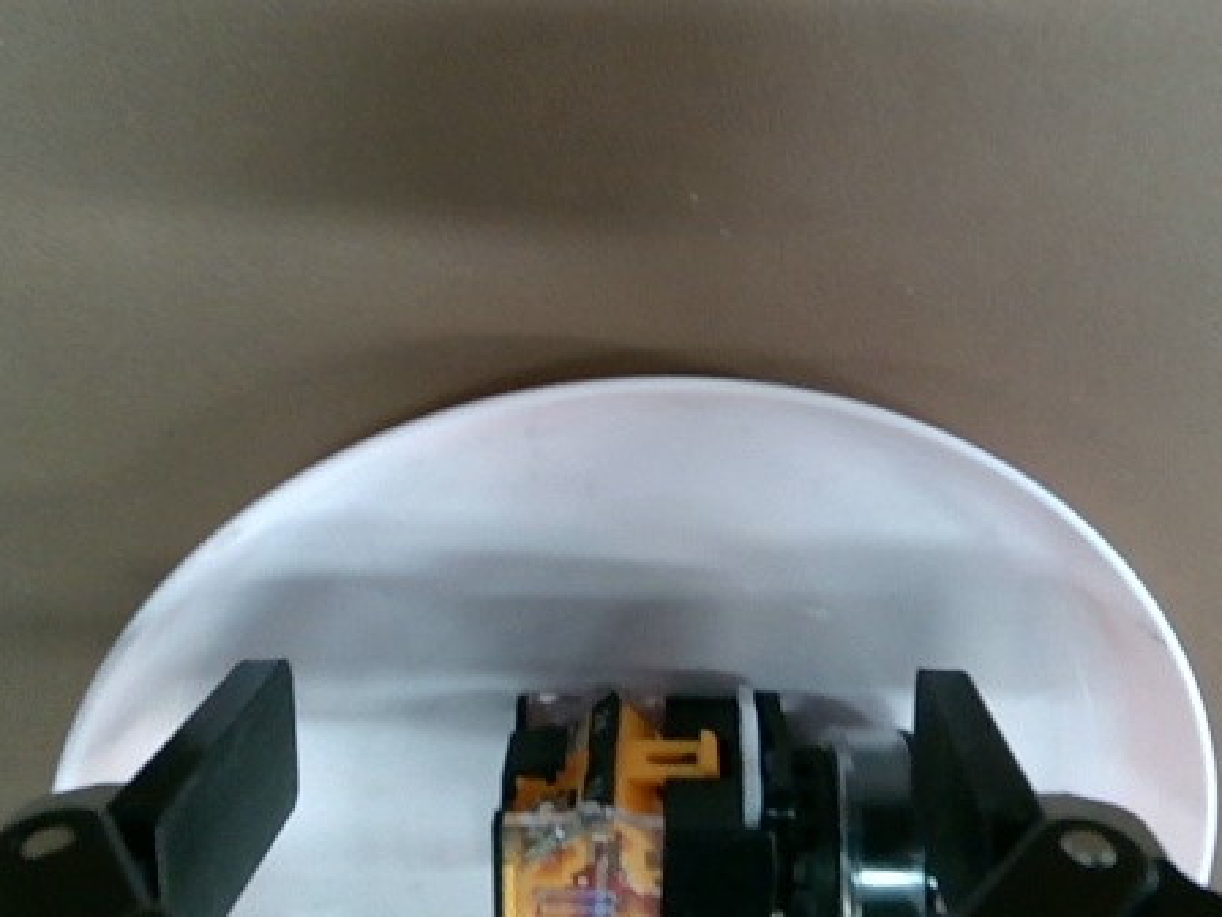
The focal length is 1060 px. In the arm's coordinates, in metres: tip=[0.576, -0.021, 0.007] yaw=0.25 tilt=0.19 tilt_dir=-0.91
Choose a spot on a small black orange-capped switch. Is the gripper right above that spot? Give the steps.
Small black orange-capped switch: pixel (677, 852)
Spot straight below the gripper: (612, 652)
Gap right in the picture: about 0.008 m
Gap up in the picture: about -0.013 m
Picture right, in the arm's axes = (cos(yaw), sin(yaw)) = (cos(0.25), sin(0.25)) = (0.969, 0.247)
Picture up, in the arm's axes = (-sin(yaw), cos(yaw)) = (-0.247, 0.969)
Move = gap right * picture right + gap up * picture up = 0.008 * (0.969, 0.247) + (-0.013) * (-0.247, 0.969) = (0.011, -0.011) m
Target = tip + move = (0.576, -0.021) + (0.011, -0.011) = (0.587, -0.032) m
Length of the move = sqrt(0.011^2 + (-0.011)^2) = 0.016 m
Lined up (within 0.02 m)? 0.016 < 0.02, so yes
